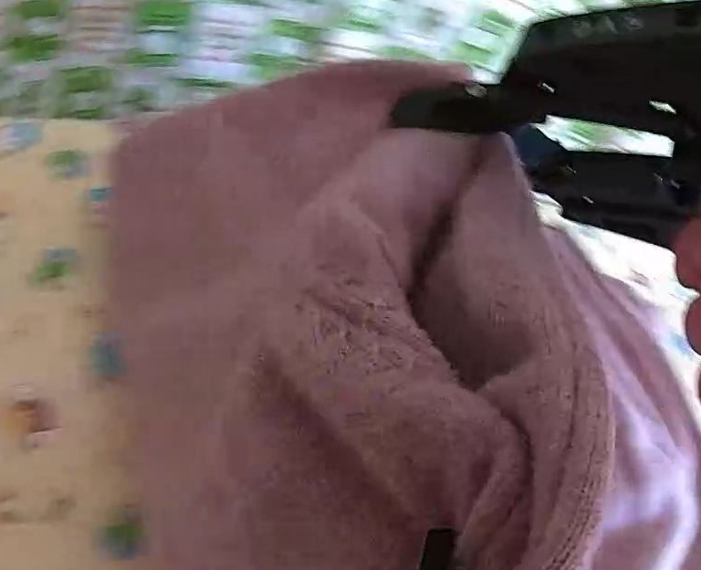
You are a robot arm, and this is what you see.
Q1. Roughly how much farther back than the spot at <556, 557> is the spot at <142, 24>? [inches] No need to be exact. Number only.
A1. 10

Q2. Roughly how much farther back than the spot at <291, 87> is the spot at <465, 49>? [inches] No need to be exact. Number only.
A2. 6

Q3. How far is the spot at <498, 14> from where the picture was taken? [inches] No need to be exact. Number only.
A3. 13

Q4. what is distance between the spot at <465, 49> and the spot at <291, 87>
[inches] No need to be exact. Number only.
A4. 8

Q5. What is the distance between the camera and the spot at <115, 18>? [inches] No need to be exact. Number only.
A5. 13

